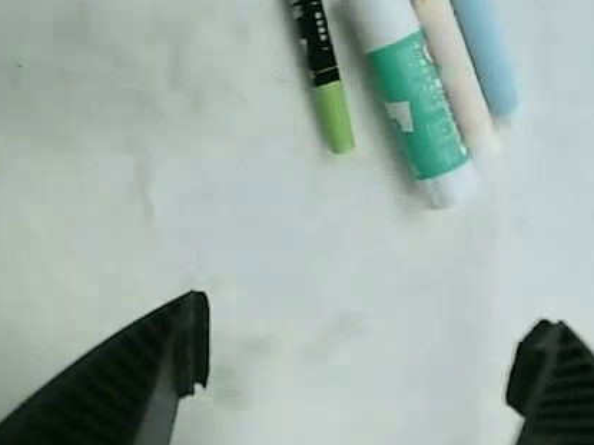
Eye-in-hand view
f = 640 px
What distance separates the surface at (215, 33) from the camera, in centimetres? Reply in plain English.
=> The estimated depth of the surface at (215, 33) from the camera is 22.7 centimetres.
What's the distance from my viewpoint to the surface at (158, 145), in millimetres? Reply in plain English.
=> Along the camera's viewing axis, the surface at (158, 145) is 235 millimetres out.
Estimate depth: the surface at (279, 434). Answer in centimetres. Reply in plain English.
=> Looking through the camera, the surface at (279, 434) is about 26.3 centimetres away.
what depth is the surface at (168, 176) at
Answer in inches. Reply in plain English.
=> From the lens, the surface at (168, 176) is about 9.4 inches away.
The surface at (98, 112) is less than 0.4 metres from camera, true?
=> yep
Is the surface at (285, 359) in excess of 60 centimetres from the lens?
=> nope
